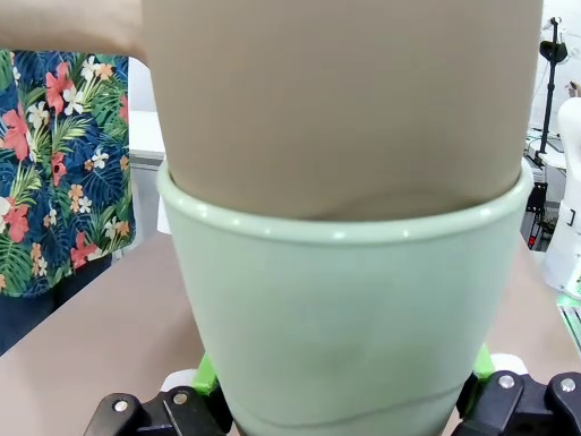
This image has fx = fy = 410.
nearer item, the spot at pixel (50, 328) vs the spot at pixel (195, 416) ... The spot at pixel (195, 416).
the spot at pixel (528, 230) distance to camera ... 188 cm.
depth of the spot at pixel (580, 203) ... 68 cm.
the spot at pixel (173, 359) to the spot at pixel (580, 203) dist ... 78 cm.
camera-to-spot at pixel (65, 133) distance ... 52 cm.
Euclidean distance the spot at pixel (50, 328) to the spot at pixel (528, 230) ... 211 cm.
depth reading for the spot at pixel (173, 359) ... 38 cm.
